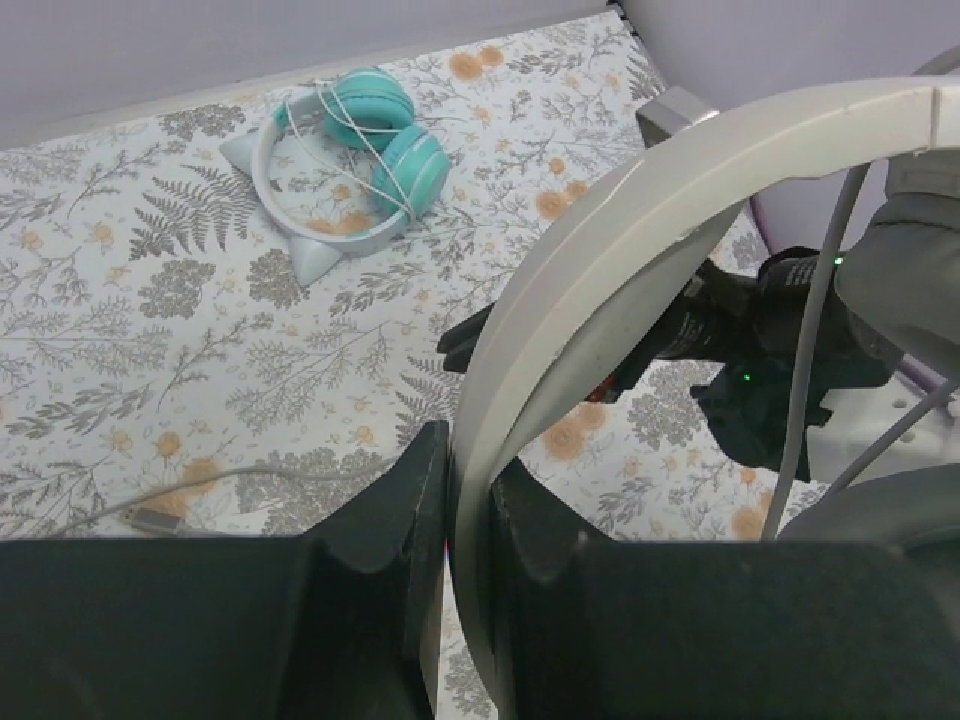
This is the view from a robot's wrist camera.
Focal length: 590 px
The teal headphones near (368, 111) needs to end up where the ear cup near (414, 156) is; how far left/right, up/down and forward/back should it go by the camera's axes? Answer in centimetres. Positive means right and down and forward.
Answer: [4.6, 4.8, -1.1]
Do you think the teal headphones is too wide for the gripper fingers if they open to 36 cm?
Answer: No
